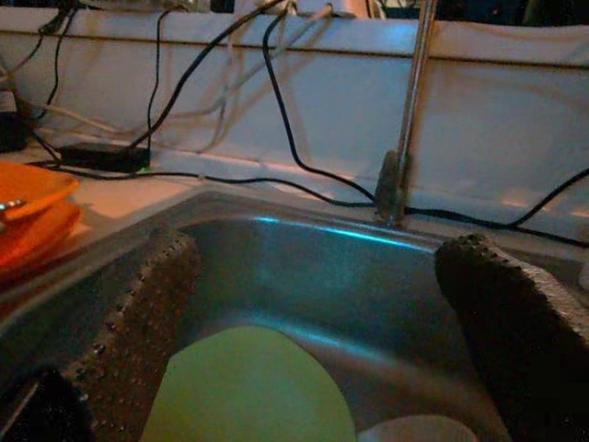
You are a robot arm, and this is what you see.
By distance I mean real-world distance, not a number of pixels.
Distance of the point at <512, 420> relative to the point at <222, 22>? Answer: about 52.9 centimeters
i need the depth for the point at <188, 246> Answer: about 9.1 centimeters
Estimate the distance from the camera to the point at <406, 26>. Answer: about 41.7 centimeters
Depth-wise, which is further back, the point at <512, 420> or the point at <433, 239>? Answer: the point at <433, 239>
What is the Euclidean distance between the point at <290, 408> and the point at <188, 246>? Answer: about 35.7 centimeters
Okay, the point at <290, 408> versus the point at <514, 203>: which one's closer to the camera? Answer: the point at <290, 408>
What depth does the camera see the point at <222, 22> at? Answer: about 48.7 centimeters
